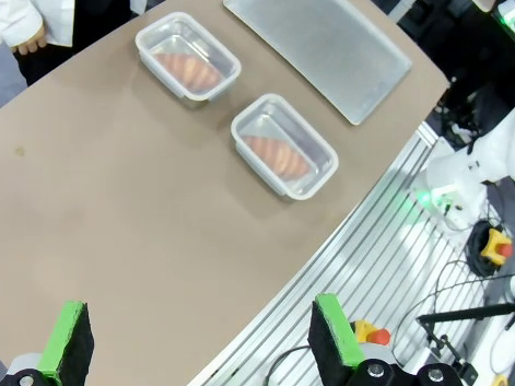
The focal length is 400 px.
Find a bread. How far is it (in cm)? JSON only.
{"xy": [290, 165], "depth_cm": 72.9}
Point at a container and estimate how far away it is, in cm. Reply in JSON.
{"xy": [278, 142], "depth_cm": 74.2}
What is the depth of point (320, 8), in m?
0.89
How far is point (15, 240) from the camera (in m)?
0.62
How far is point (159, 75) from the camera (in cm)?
71.5
